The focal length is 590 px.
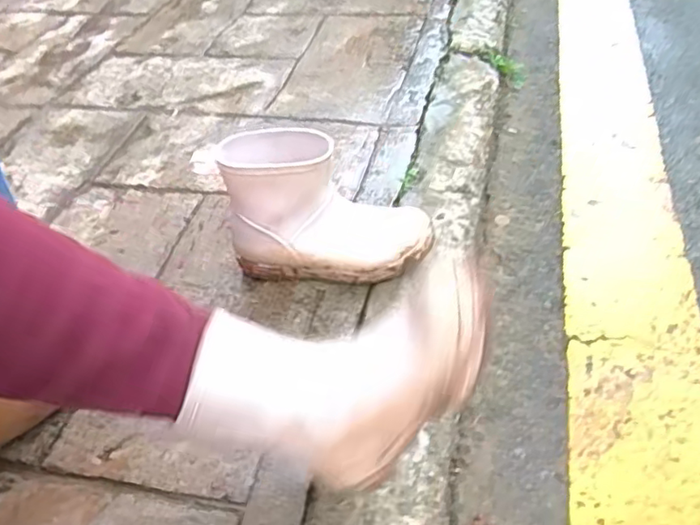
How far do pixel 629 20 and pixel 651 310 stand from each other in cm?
91.7

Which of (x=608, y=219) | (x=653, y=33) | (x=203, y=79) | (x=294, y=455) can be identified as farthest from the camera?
(x=653, y=33)

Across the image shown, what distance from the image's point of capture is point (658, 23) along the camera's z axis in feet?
4.352

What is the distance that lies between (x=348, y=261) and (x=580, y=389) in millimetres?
293

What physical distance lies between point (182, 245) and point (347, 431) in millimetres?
441

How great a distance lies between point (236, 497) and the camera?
1.675ft

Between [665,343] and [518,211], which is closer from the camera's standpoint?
[665,343]

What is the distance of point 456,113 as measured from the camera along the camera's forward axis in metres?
0.971

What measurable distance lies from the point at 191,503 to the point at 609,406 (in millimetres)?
438

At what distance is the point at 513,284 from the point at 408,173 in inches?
8.53

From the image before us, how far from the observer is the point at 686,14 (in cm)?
135.0

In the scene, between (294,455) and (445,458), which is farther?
(445,458)

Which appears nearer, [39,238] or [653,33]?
[39,238]

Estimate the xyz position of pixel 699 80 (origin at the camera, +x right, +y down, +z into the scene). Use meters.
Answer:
(0.665, -0.346, 1.119)

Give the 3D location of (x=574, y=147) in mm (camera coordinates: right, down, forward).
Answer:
(379, -193, 991)

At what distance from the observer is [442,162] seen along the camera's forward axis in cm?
86.6

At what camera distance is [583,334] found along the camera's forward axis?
0.701m

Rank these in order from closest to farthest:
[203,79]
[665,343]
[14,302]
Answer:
[14,302] → [665,343] → [203,79]

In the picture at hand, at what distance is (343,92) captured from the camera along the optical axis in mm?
1045

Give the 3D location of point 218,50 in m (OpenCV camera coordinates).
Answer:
(-0.278, -0.447, 1.241)

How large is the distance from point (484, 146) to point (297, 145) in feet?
1.305

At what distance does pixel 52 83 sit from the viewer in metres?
1.193

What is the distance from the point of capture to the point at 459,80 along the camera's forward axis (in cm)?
105.9
